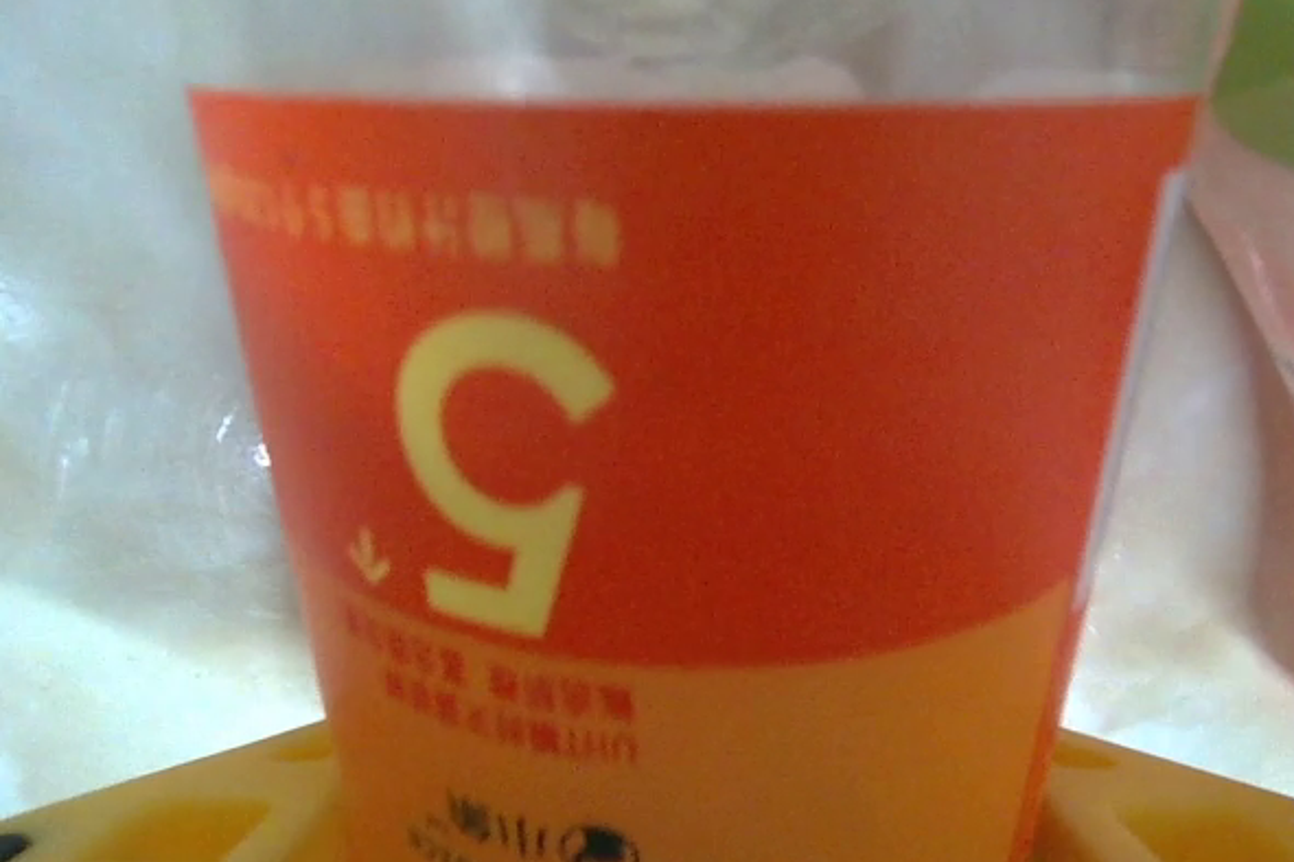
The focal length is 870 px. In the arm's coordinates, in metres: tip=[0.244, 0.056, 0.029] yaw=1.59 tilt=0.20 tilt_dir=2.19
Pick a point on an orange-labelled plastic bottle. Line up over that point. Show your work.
Orange-labelled plastic bottle: pixel (703, 456)
Going straight down, the gripper lands at: (669, 657)
Offset right in the picture ≈ -0.005 m (as if seen from straight overhead; perspective puts the point's pixel right of the landing spot)
Offset up in the picture ≈ 0.049 m
Picture right, in the arm's axes = (cos(yaw), sin(yaw)) = (cos(1.59), sin(1.59)) = (-0.019, 1.000)
Picture up, in the arm's axes = (-sin(yaw), cos(yaw)) = (-1.000, -0.019)
Move = offset right × picture right + offset up × picture up = -0.005 × (-0.019, 1.000) + 0.049 × (-1.000, -0.019) = (-0.049, -0.006) m
Goal = tip + move = (0.244, 0.056) + (-0.049, -0.006) = (0.195, 0.050) m
Distance to move = √((-0.049)² + (-0.006)²) = 0.049 m
Lined up before the move (within 0.02 m)? 0.049 ≥ 0.02, so no
